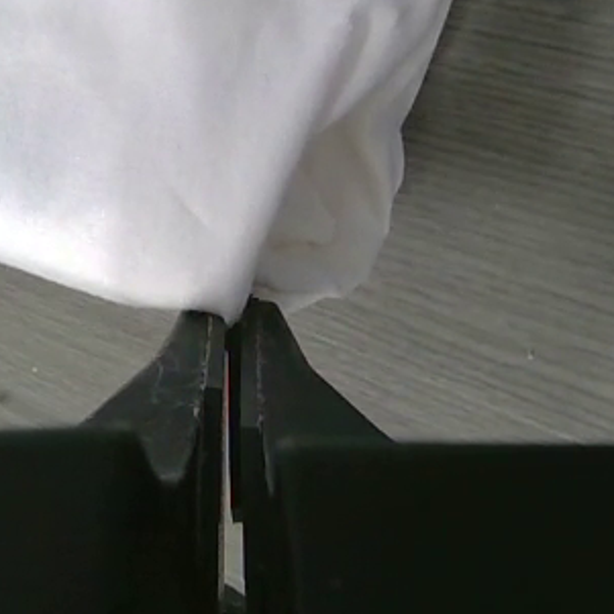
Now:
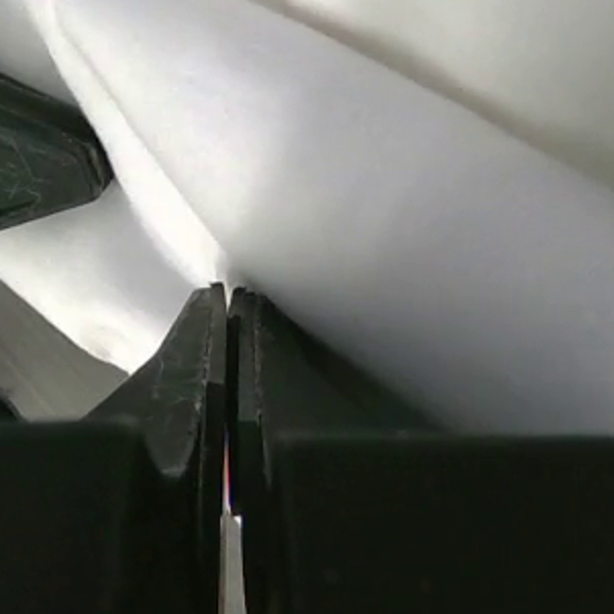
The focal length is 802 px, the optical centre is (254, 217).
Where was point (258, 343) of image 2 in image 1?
on the gripper
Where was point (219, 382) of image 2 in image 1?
on the gripper
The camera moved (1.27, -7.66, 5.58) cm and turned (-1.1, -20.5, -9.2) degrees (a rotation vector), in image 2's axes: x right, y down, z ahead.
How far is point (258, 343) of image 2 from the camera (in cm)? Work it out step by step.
Same point in image 1: it moves with the camera, so can't triangulate
Depth ≈ 11.2 cm
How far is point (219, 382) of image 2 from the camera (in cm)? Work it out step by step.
Same point in image 1: it moves with the camera, so can't triangulate
Depth ≈ 9.9 cm
